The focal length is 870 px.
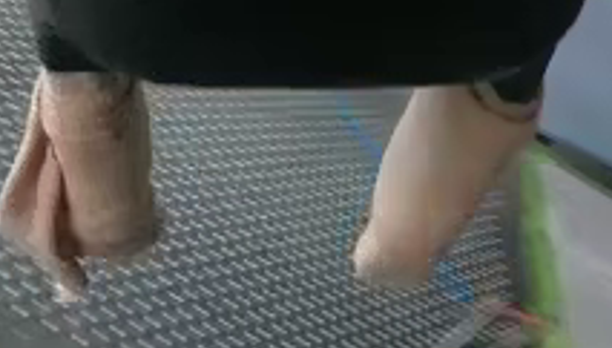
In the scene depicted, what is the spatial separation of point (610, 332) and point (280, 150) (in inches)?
15.08

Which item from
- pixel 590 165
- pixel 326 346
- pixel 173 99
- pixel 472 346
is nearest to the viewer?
pixel 472 346

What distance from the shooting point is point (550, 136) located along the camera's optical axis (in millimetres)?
1145

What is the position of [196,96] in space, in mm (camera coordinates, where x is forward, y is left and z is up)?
(769, 97, 69)

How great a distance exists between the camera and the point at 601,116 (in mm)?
1234

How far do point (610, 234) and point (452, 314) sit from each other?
0.40 meters

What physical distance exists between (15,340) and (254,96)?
0.40m

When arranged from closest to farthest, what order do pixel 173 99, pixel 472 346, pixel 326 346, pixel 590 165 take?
1. pixel 472 346
2. pixel 326 346
3. pixel 173 99
4. pixel 590 165

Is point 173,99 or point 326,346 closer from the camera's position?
point 326,346

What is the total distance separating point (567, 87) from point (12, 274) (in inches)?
36.23

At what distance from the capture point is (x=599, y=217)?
1.09 metres

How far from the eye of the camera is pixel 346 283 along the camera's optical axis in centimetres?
69.9

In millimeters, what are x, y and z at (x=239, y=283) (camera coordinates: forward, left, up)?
(625, 47, -79)

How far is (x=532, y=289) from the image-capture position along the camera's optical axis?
2.849 feet

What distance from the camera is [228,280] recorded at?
2.031 ft

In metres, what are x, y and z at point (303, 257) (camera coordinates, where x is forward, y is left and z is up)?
(0.691, 0.002, -0.066)

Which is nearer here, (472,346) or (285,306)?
(472,346)

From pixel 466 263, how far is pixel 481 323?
1.142ft

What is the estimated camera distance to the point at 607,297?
37.47 inches

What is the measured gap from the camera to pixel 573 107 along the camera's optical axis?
3.964 ft

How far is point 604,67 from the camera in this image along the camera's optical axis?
4.452ft

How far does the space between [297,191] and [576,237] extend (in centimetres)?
40.7

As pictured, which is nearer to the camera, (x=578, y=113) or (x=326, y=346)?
(x=326, y=346)
